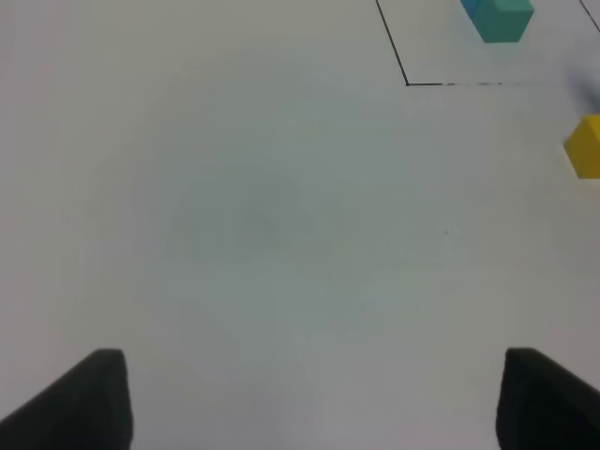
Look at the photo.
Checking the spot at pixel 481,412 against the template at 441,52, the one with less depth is the spot at pixel 481,412.
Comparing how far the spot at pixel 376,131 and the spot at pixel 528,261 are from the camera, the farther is the spot at pixel 376,131.
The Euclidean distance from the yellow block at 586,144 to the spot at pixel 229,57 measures 12.7in.
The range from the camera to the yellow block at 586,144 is 19.0in.
